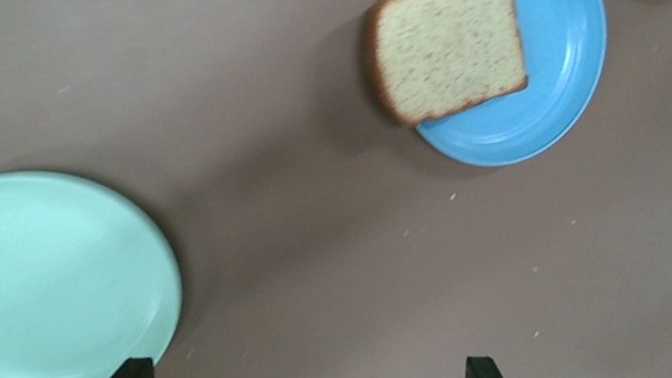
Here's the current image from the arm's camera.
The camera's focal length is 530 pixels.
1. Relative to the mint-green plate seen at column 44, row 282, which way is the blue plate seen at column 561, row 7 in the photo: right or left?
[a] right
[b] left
a
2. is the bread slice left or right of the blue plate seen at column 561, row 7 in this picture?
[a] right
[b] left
b
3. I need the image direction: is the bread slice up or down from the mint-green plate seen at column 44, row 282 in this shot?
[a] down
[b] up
b
